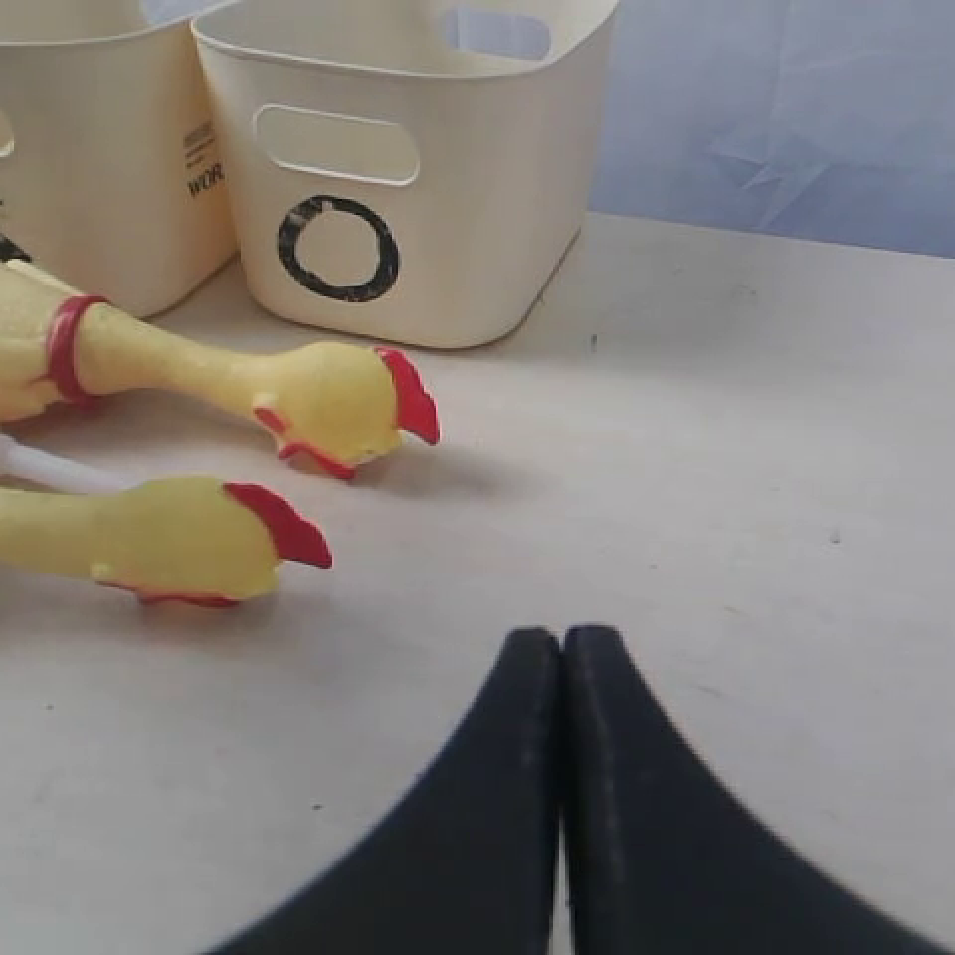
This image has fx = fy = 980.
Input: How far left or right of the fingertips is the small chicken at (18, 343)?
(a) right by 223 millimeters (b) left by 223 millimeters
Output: (b) left by 223 millimeters
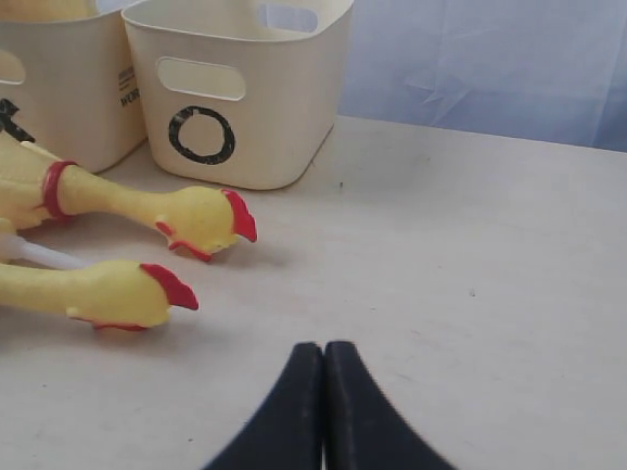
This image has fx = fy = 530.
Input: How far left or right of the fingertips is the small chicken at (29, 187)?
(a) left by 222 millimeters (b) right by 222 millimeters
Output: (a) left by 222 millimeters
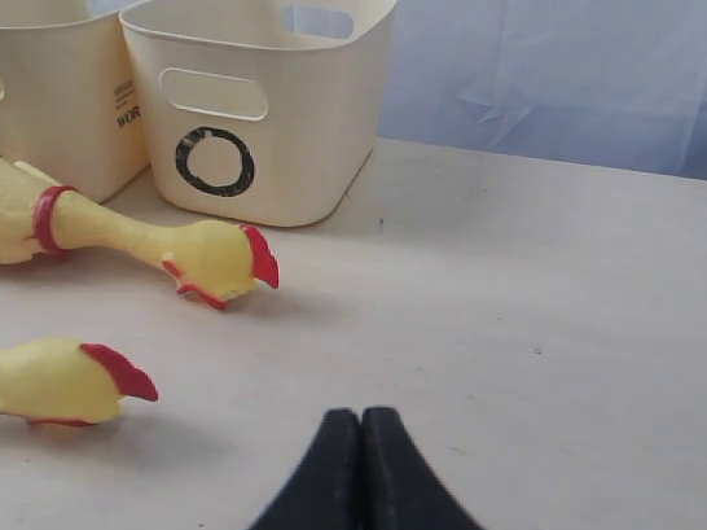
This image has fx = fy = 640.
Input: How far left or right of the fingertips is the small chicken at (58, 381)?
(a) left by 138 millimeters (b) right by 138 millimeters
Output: (a) left by 138 millimeters
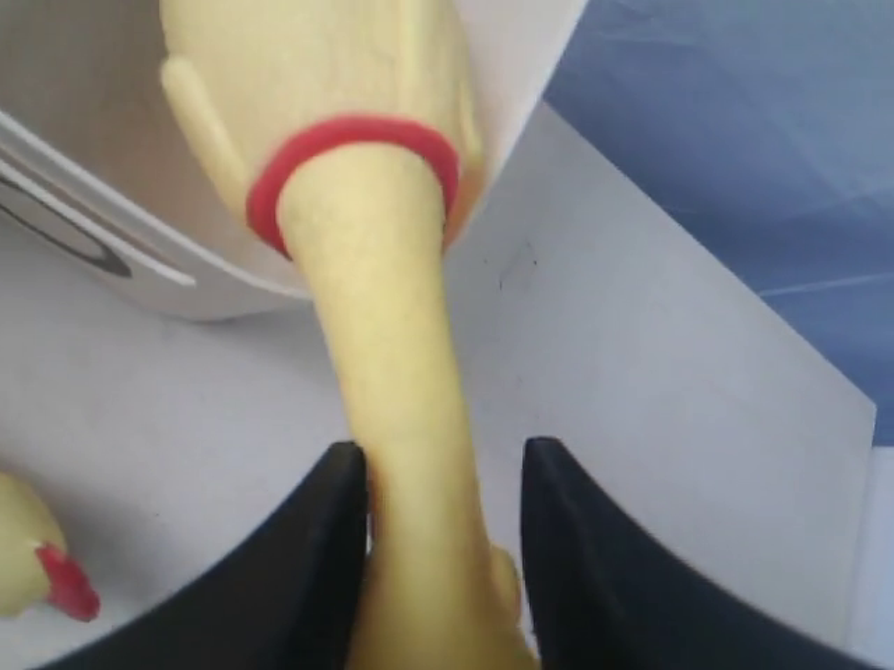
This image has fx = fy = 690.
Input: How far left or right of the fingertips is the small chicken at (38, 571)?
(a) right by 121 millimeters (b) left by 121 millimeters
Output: (b) left by 121 millimeters
